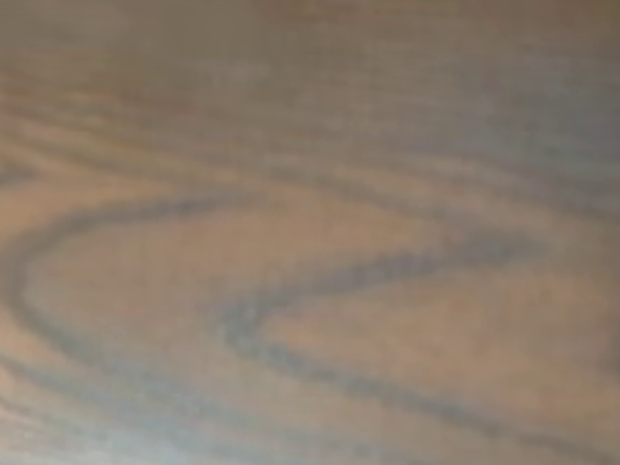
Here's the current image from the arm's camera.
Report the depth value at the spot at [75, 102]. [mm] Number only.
357
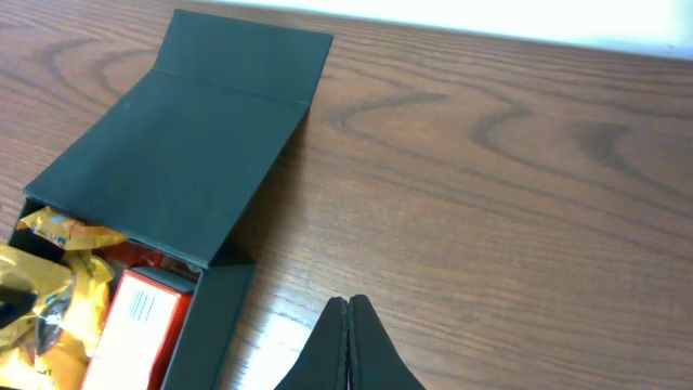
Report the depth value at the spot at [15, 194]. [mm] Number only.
419
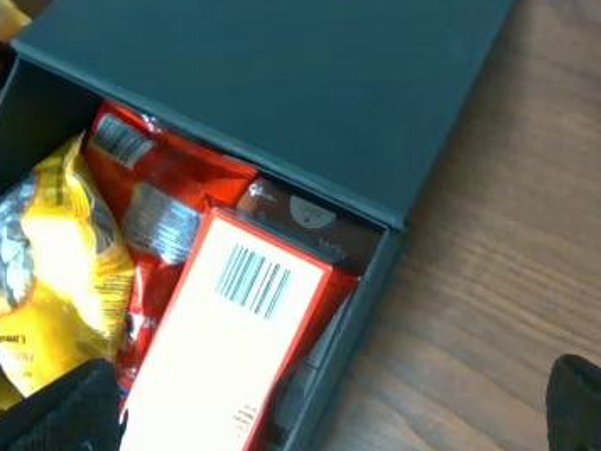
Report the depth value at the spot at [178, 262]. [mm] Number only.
280
